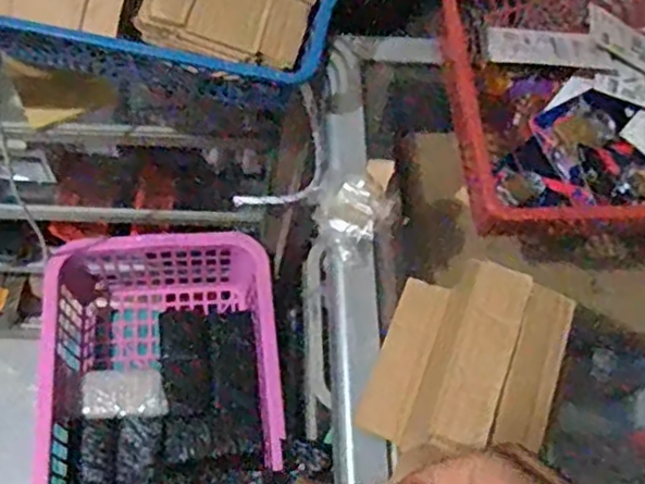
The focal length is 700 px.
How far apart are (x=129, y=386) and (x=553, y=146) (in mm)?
647

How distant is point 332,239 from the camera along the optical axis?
51.3cm

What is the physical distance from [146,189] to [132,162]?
54 mm

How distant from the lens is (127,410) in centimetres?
93.3

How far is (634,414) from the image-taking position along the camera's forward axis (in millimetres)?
671

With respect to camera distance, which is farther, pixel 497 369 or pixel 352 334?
pixel 352 334

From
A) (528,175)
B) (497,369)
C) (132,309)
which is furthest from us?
(132,309)

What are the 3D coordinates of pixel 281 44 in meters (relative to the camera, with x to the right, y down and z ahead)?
(-0.033, -0.154, 0.538)

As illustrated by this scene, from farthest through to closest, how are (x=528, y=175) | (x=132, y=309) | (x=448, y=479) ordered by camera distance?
(x=132, y=309) → (x=528, y=175) → (x=448, y=479)

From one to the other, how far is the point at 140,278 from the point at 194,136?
30.1cm

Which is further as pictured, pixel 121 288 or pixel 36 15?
pixel 121 288

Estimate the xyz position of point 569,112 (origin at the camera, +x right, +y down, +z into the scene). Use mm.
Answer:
(193, -103, 578)

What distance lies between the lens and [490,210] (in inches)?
18.40

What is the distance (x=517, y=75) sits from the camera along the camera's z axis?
58.9 cm

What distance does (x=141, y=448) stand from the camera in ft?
3.000

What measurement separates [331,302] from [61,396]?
0.609 meters

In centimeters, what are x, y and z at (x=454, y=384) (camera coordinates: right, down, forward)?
(7.5, 8.2, 41.8)

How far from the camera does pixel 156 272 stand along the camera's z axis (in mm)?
1040

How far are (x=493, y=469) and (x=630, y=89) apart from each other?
40.6 cm

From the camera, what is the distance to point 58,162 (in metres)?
0.978

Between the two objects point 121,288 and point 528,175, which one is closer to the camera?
point 528,175

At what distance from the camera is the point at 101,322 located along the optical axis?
40.61 inches

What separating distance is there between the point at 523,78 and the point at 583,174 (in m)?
0.096
